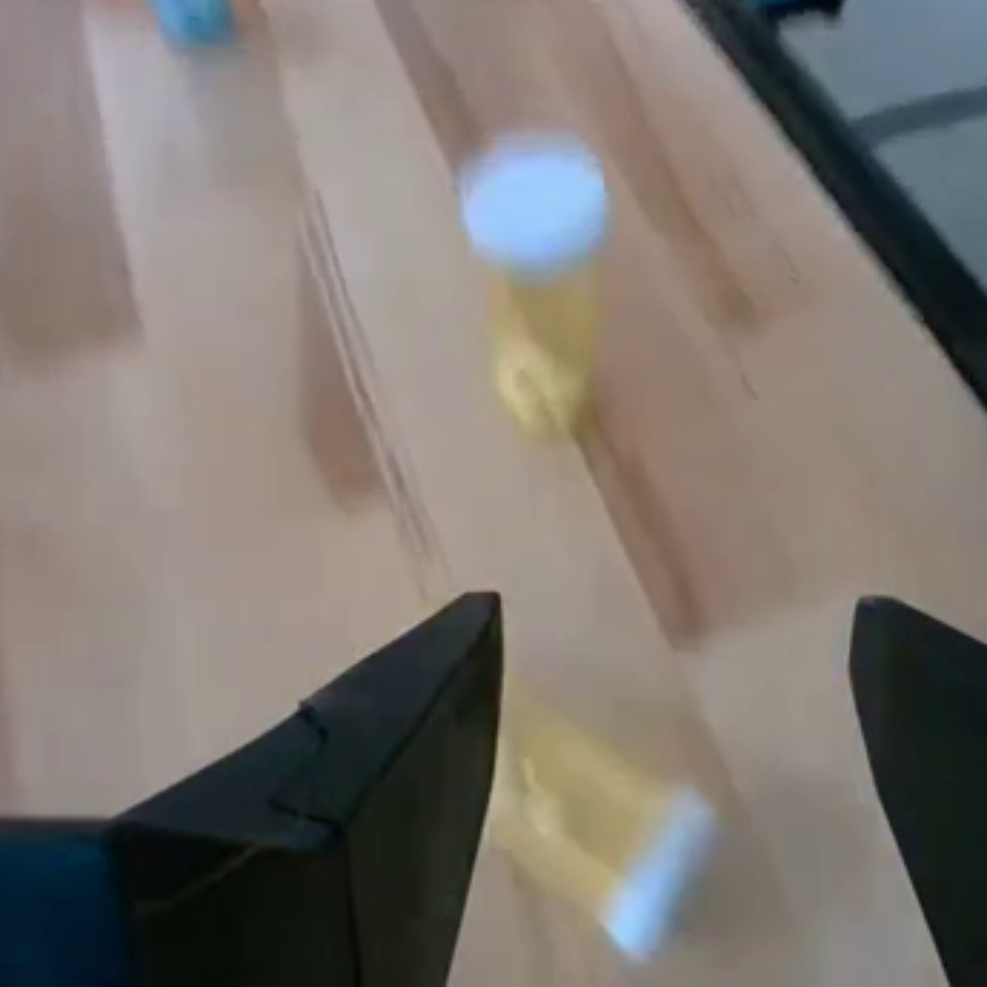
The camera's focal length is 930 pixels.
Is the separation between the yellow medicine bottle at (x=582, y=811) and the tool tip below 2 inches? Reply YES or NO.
NO.
